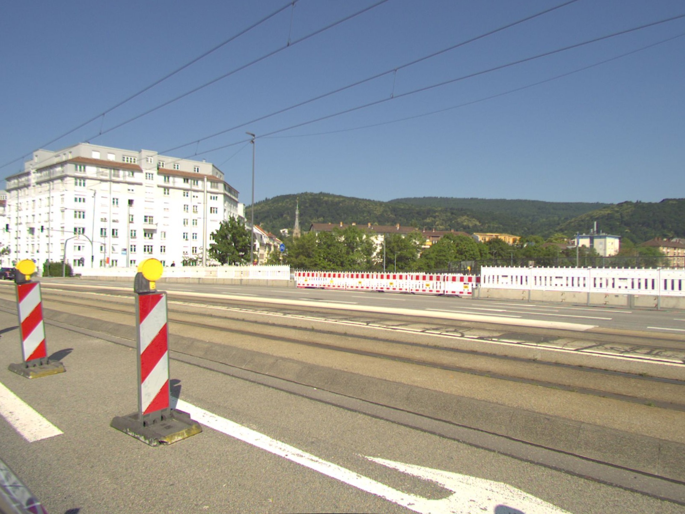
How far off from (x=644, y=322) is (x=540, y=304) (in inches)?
233

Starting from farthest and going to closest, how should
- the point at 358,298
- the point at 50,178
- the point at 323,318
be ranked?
the point at 50,178
the point at 358,298
the point at 323,318

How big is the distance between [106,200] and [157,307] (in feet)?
253

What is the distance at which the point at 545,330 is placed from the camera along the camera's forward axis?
803cm

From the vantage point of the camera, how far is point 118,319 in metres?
9.62

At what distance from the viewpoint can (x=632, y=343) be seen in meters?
6.87

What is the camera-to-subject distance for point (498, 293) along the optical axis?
18810 millimetres

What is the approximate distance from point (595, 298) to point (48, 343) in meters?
17.4

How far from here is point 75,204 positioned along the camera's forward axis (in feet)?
247

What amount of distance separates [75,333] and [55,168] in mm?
85185

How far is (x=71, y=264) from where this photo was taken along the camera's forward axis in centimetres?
7484

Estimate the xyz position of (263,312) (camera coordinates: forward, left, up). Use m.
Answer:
(11.00, 2.06, -1.39)

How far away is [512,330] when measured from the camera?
805 cm

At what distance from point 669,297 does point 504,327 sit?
10.3 metres

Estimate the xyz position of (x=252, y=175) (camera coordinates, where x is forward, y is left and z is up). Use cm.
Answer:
(3594, 761, 668)

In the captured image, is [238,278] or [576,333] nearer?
[576,333]

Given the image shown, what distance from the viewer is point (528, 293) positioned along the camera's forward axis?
1800cm

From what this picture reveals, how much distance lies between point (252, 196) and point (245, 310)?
84.8 feet

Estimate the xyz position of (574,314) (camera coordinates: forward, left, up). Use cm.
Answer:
(1338, -719, -172)

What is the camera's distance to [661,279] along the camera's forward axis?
50.3 ft

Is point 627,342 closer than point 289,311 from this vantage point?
Yes

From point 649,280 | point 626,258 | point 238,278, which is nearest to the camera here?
point 649,280

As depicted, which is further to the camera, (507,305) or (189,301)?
(507,305)
